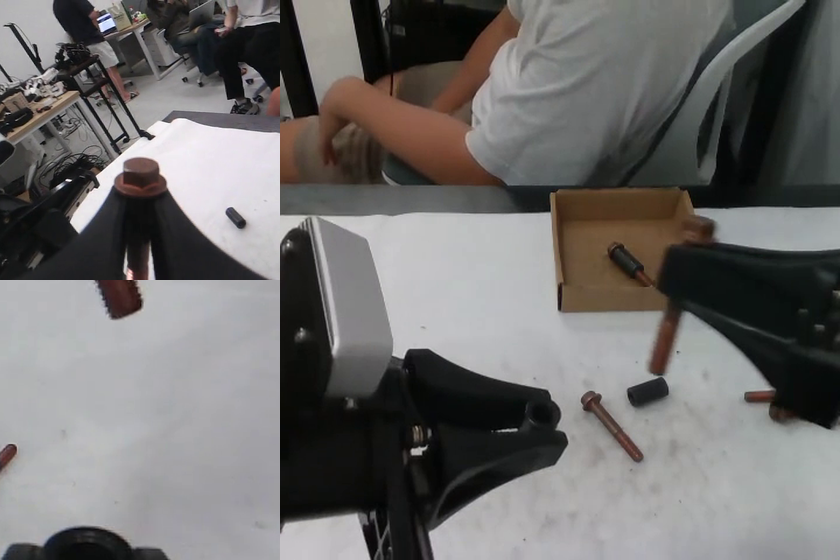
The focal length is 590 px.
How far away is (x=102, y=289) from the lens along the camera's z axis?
13.0cm

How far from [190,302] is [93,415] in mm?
240

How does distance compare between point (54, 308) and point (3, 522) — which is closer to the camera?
point (3, 522)

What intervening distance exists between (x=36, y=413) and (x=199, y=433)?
0.480ft

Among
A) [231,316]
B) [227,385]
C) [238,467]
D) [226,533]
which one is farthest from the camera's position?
[231,316]

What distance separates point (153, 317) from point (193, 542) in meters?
0.327

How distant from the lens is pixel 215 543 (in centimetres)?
41.7

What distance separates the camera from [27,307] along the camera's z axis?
2.301ft

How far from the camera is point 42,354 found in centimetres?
61.5

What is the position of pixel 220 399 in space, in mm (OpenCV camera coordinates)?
(72, -19, 553)

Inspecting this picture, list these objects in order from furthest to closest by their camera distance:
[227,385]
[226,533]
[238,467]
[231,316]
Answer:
[231,316] → [227,385] → [238,467] → [226,533]

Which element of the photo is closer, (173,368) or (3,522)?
(3,522)

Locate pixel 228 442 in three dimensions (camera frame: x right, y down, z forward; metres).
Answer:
(0.073, 0.019, 0.503)

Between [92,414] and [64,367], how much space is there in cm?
8.6

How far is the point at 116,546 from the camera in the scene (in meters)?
0.112

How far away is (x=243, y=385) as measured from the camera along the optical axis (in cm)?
56.9

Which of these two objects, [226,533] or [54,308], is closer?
[226,533]

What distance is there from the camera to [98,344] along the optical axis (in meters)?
0.629

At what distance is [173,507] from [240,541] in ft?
0.177

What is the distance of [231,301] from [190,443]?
265 mm

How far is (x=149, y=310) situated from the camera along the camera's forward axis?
2.260 feet

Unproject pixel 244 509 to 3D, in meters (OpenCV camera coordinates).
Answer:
(0.075, 0.065, 0.442)

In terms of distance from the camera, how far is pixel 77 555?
0.111 meters
